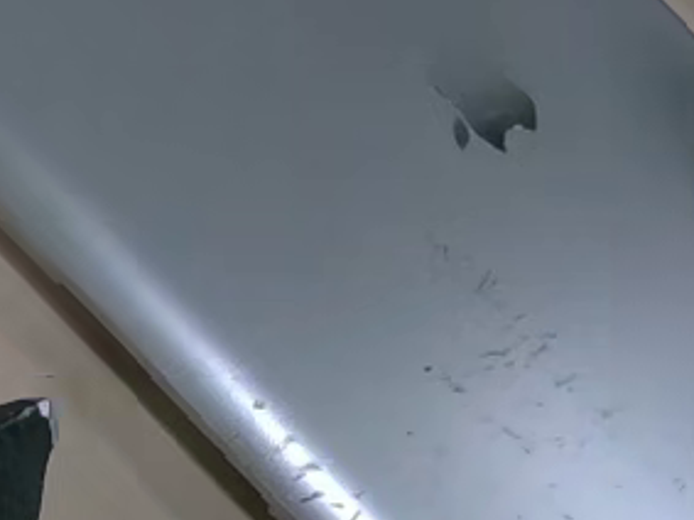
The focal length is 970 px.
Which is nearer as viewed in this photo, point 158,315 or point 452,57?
point 158,315

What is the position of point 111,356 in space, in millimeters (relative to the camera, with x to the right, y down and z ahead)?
(-37, 15, 150)

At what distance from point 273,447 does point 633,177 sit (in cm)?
11.6

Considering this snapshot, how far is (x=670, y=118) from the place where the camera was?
0.24 metres

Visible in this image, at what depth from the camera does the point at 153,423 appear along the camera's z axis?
0.481 ft

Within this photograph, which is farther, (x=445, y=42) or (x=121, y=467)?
(x=445, y=42)

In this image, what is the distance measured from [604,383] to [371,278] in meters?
0.05

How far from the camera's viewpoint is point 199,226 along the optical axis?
0.525 feet

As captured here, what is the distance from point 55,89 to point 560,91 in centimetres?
11.5

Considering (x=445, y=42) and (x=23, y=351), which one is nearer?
(x=23, y=351)

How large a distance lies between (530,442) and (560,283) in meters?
0.04

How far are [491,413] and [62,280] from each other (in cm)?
7.4

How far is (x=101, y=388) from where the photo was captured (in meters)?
0.15

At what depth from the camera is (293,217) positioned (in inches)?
6.60

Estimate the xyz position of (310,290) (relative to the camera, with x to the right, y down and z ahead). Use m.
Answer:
(-0.006, 0.005, 0.161)

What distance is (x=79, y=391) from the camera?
0.14 metres

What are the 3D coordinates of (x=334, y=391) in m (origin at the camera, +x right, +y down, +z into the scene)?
(-0.002, 0.021, 0.155)

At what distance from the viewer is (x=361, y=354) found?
158mm

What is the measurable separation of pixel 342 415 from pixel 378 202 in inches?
1.71

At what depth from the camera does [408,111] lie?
0.20m

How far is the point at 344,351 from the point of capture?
15.8 cm
